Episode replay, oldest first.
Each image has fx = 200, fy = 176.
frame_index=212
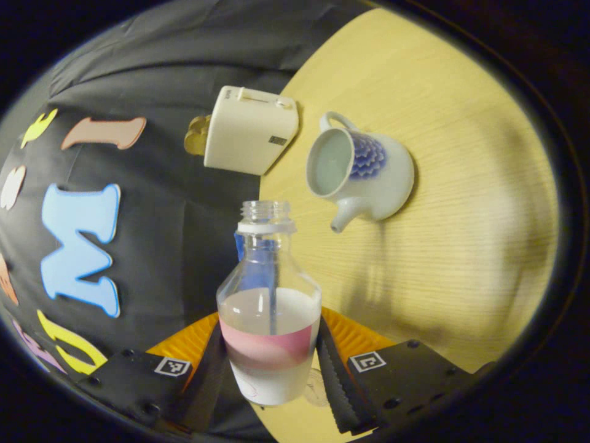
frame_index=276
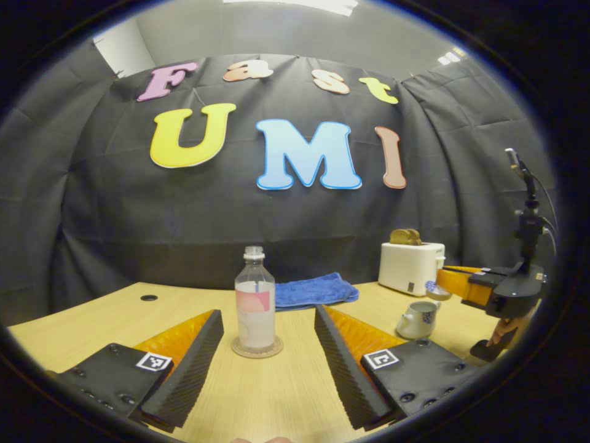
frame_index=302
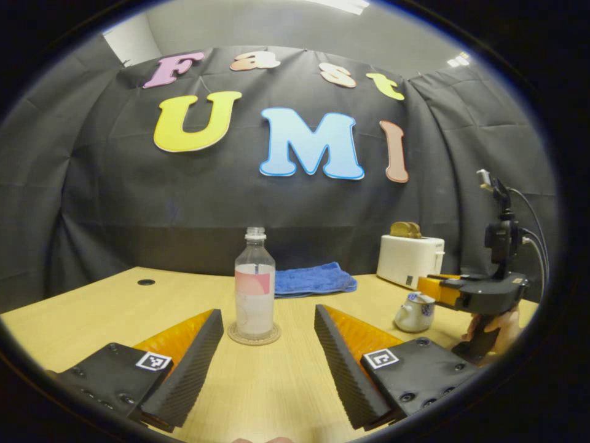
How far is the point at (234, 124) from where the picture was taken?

Its depth is about 24.6 inches.

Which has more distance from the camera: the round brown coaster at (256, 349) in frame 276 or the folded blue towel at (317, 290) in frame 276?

The folded blue towel sits farther back.

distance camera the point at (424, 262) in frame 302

19.3 inches from the camera.

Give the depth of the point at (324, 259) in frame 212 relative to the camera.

It's roughly 10.4 inches from the lens.

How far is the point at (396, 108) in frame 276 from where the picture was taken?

Maybe 33.3 inches.

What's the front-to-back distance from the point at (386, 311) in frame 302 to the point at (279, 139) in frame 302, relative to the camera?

Estimated 9.5 inches.

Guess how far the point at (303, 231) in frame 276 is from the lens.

Depth: 26.2 inches.

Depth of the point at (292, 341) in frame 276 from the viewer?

13.2 inches from the camera.

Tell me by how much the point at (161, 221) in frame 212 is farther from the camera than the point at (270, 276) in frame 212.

Looks like 12.2 inches.

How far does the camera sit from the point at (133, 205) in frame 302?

21.5 inches, roughly.

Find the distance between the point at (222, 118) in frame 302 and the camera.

Roughly 24.4 inches.

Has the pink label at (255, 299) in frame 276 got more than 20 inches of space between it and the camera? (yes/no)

No

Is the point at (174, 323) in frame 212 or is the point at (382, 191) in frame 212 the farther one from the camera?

The point at (174, 323) in frame 212 is the farther one.

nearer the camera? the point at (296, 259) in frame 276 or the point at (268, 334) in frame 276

That's the point at (268, 334) in frame 276.

